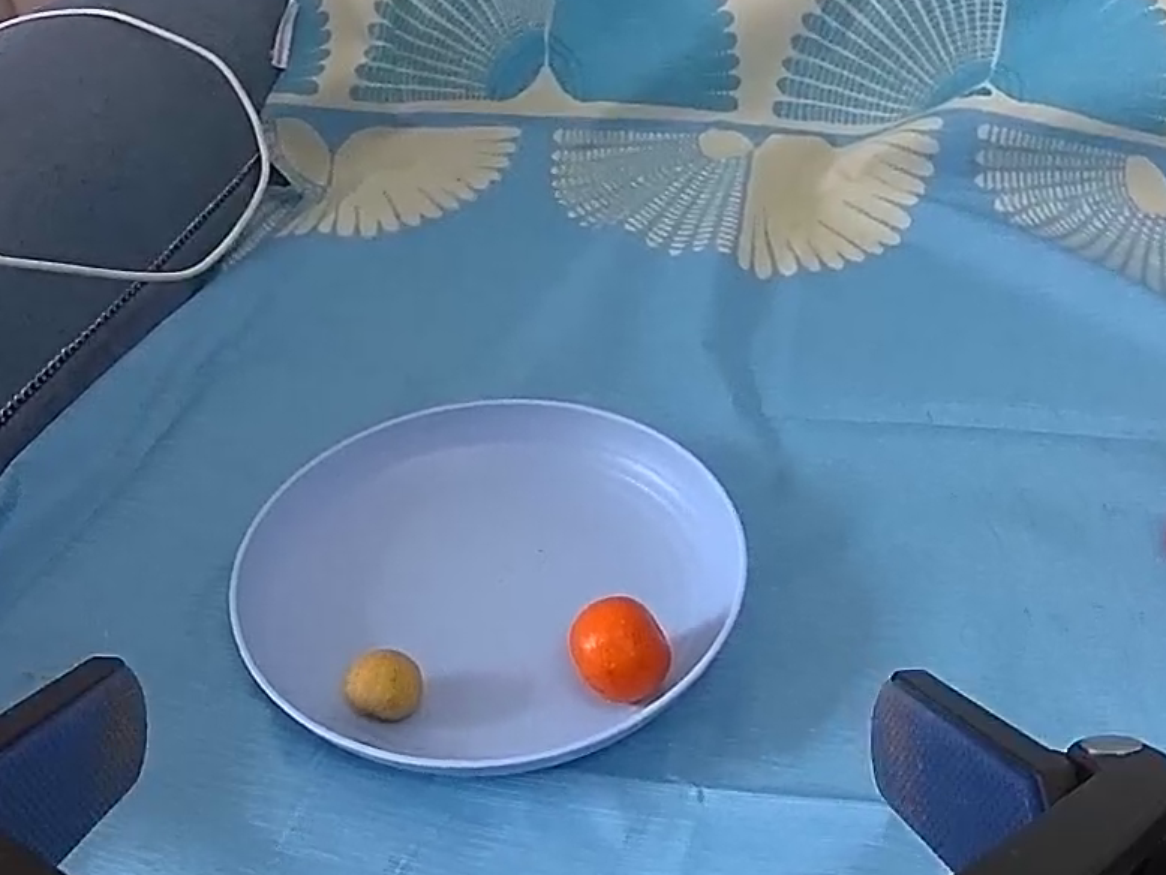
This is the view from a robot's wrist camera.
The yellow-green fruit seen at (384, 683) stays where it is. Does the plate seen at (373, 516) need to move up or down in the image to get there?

down

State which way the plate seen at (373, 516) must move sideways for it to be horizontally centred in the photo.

right

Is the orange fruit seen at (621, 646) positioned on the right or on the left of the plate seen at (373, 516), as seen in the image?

right

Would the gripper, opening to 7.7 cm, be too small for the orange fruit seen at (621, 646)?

No.

